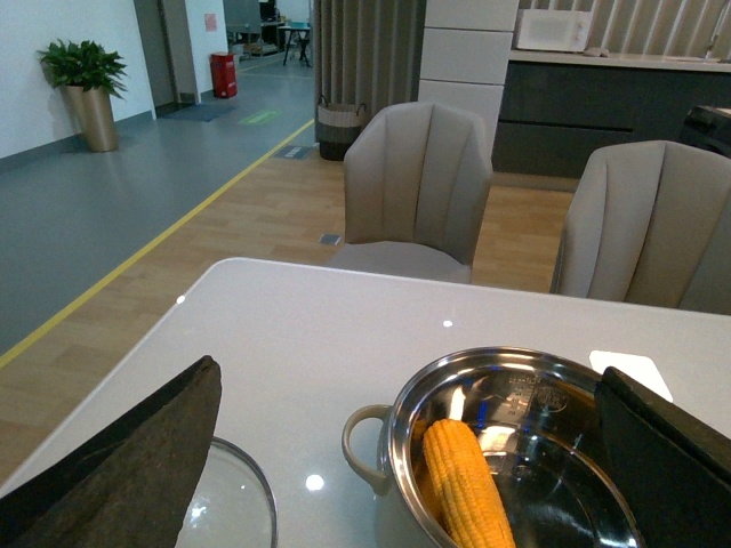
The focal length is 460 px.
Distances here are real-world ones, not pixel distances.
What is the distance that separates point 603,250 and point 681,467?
3.754ft

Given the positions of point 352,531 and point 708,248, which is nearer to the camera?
point 352,531

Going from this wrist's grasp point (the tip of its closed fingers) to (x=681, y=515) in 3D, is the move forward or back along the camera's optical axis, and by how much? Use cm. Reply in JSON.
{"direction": "back", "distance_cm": 2.5}

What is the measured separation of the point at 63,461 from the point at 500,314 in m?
0.723

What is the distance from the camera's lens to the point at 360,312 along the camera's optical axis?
0.737m

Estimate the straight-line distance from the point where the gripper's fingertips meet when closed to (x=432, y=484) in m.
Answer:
0.309

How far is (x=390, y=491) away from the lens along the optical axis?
0.342 meters

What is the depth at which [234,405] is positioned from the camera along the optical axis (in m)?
0.554

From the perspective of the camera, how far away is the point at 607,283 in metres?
1.125

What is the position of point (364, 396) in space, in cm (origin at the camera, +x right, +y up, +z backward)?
(0.1, -14.6, -57.2)

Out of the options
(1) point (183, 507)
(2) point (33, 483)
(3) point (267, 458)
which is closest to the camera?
(2) point (33, 483)

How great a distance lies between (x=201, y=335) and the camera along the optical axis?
67.6 cm

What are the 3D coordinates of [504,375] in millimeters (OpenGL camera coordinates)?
(130, -88, -423)

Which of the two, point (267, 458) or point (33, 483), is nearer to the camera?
point (33, 483)

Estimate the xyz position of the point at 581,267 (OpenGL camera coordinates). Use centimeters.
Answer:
(52.7, 3.1, -110.0)

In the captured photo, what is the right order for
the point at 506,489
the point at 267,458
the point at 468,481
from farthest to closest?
1. the point at 267,458
2. the point at 506,489
3. the point at 468,481

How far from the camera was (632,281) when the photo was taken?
3.728 ft

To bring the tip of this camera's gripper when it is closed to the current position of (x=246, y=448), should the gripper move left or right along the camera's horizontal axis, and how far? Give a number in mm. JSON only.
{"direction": "left", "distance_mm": 139}

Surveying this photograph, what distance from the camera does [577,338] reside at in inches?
27.15

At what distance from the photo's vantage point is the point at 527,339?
0.685m

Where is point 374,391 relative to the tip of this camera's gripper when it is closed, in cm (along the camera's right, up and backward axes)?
(0.4, -12.0, -48.1)

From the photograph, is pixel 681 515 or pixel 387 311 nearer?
pixel 681 515

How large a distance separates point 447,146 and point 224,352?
970mm

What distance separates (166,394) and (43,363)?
1891 mm

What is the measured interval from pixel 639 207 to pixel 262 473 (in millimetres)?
1005

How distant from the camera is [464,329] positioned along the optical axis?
703mm

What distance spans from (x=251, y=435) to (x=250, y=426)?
14mm
